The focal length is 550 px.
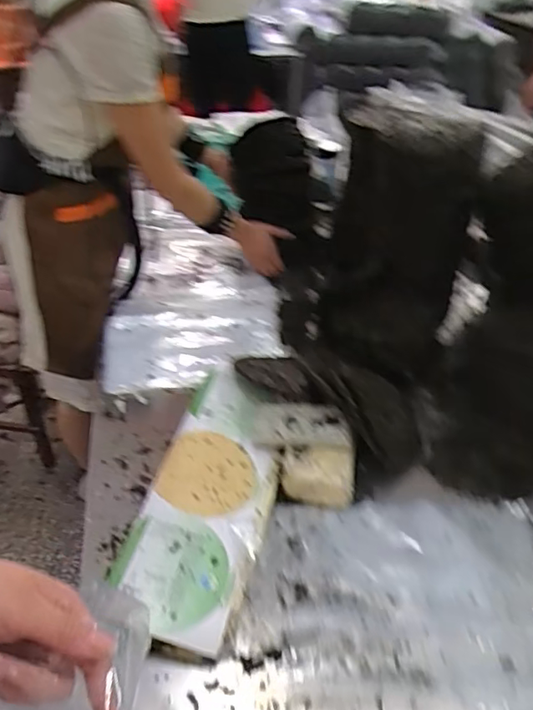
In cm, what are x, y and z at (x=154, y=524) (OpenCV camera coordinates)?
(-15.3, 23.1, 75.2)

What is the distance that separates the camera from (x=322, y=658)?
2.202 ft

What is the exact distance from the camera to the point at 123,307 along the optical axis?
1192mm

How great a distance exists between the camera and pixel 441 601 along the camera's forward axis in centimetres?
72.6

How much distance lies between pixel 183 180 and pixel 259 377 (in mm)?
428

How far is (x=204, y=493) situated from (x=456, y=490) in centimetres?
41.0

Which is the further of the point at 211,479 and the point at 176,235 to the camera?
the point at 176,235

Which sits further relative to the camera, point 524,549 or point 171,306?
point 171,306

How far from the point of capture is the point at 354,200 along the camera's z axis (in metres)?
1.321

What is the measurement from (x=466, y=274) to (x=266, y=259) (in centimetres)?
51.1

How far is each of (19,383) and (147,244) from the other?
0.526 m

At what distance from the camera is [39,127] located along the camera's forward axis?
100.5 centimetres

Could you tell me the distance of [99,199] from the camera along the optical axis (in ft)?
3.493

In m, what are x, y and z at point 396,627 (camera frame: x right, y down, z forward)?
(0.164, 0.343, 0.697)

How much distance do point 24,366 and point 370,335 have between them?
2.961 ft

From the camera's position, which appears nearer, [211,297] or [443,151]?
[443,151]

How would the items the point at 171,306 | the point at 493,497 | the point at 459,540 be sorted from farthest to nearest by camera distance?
the point at 171,306
the point at 493,497
the point at 459,540

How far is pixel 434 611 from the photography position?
0.718 meters

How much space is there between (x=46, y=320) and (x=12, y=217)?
0.774ft

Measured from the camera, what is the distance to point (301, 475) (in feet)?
2.736

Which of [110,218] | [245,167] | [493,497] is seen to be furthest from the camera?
[245,167]

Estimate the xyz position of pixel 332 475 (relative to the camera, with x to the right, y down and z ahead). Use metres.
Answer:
(0.098, 0.181, 0.829)

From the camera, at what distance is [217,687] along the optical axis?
0.647m
